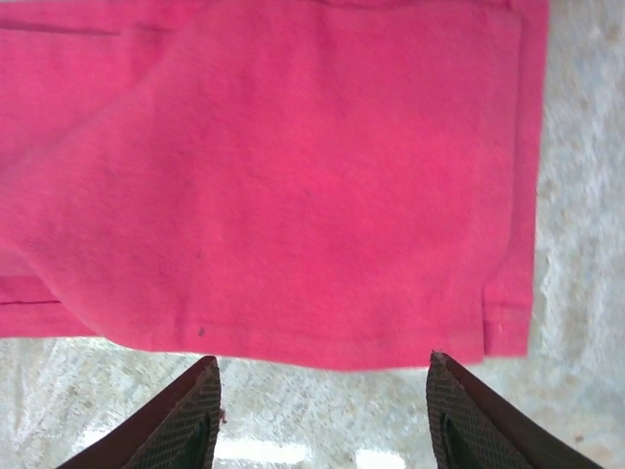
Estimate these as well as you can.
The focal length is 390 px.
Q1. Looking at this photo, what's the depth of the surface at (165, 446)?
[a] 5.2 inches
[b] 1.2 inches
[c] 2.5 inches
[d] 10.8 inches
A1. [c] 2.5 inches

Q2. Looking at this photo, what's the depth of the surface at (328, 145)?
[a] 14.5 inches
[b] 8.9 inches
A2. [b] 8.9 inches

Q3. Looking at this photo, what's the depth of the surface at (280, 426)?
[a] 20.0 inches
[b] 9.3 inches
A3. [b] 9.3 inches

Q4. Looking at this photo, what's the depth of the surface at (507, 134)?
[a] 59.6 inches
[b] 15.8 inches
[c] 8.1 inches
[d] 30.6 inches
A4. [c] 8.1 inches

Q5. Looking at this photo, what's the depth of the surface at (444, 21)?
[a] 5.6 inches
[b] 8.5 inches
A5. [b] 8.5 inches

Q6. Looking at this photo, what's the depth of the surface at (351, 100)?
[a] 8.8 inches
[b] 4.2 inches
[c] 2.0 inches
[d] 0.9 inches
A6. [a] 8.8 inches

